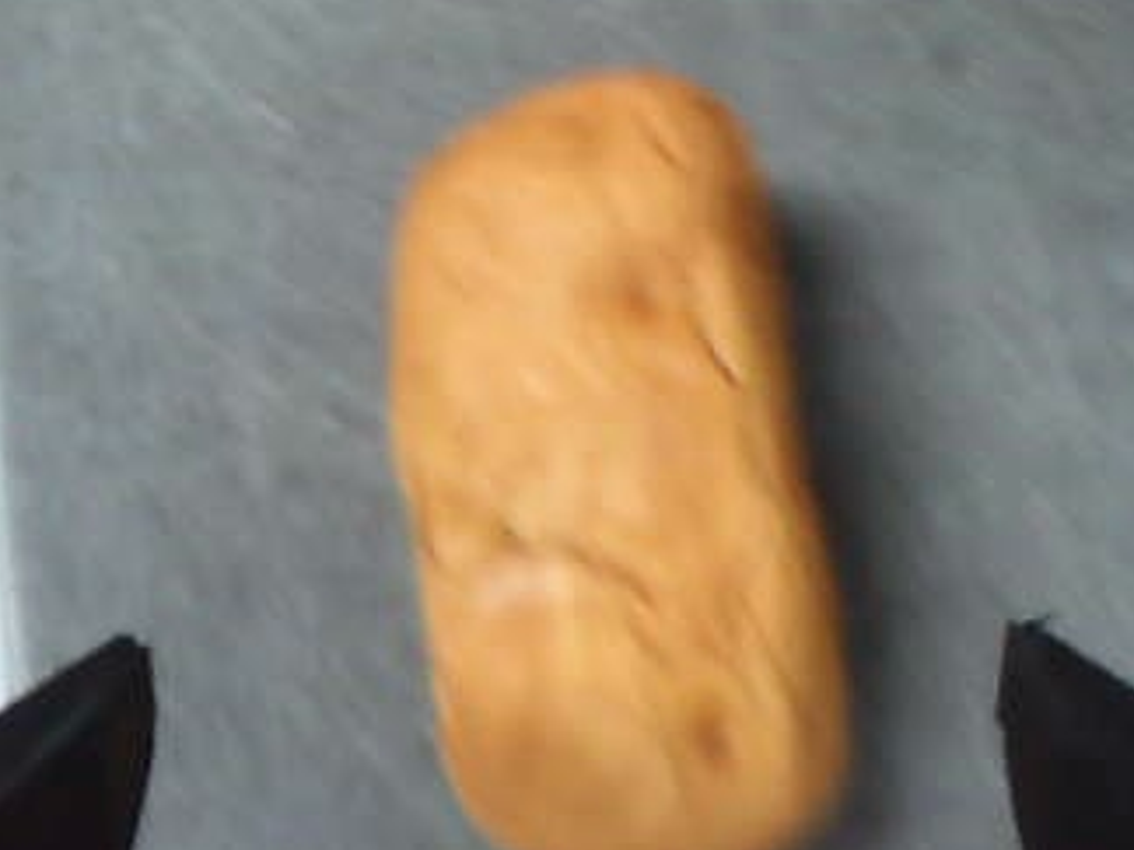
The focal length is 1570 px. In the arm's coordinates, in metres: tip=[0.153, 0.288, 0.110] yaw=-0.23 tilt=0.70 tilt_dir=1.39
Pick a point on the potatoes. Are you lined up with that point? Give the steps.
Potatoes: pixel (621, 473)
Spot straight below the gripper: (596, 725)
Gap right in the image ≈ 0.003 m
Gap up in the image ≈ 0.025 m
Image right, in the arm's axes = (cos(yaw), sin(yaw)) = (cos(-0.23), sin(-0.23)) = (0.974, -0.228)
Image up, in the arm's axes = (-sin(yaw), cos(yaw)) = (0.228, 0.974)
Move = gap right * image right + gap up * image up = 0.003 * (0.974, -0.228) + 0.025 * (0.228, 0.974) = (0.009, 0.024) m
Goal = tip + move = (0.153, 0.288) + (0.009, 0.024) = (0.162, 0.312) m
Distance to move = sqrt(0.009^2 + 0.024^2) = 0.026 m
Lined up (within 0.02 m)? 0.026 >= 0.02, so no
